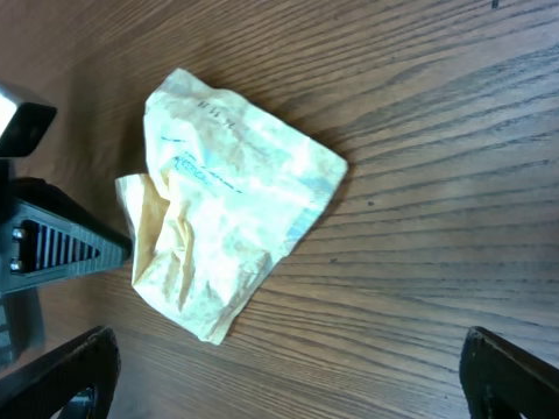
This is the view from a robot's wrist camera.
8.9 cm: is the surface at column 260, row 180 farther than that from the camera?
Answer:
Yes.
Tell me how far into the scene the surface at column 246, row 250 sits, measured from the camera. Use cm. Use a full sentence.
Answer:
The surface at column 246, row 250 has a depth from the camera of 24.5 cm.
How far is the surface at column 15, row 327 from me, looking through this camera (cm)? Use a full sentence.
Answer:
In this image, the depth of the surface at column 15, row 327 is roughly 54.3 cm.
How much farther into the scene does the surface at column 16, row 284 lie than the surface at column 370, row 112 (cm)? Use a full sentence.
Answer:
Seen from the camera, the surface at column 16, row 284 lies further off than the surface at column 370, row 112 by about 3.9 cm.
